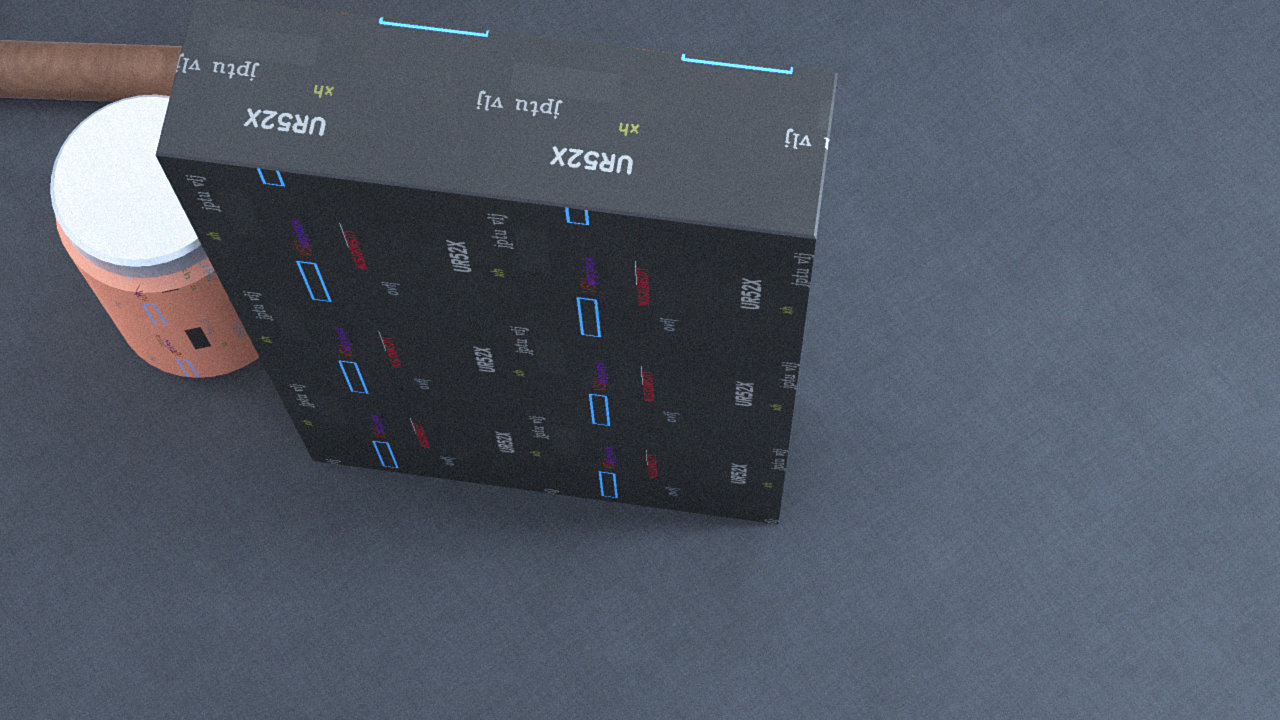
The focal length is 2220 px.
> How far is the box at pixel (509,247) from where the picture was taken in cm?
66.9 centimeters.
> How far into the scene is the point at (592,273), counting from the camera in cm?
67.9 centimeters.
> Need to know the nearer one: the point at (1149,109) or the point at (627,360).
The point at (627,360).
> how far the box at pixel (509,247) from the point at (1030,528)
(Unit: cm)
31.8 centimeters.
